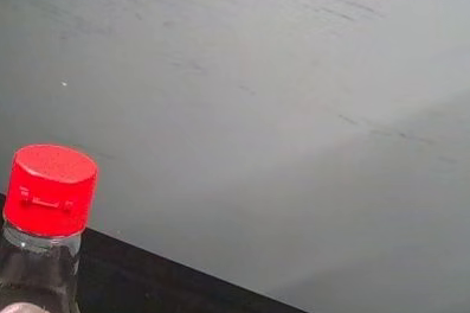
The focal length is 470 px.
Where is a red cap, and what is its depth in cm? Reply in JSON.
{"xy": [52, 180], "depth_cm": 15.4}
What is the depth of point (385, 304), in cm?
73.9
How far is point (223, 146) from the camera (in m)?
0.708
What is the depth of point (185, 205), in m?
0.751
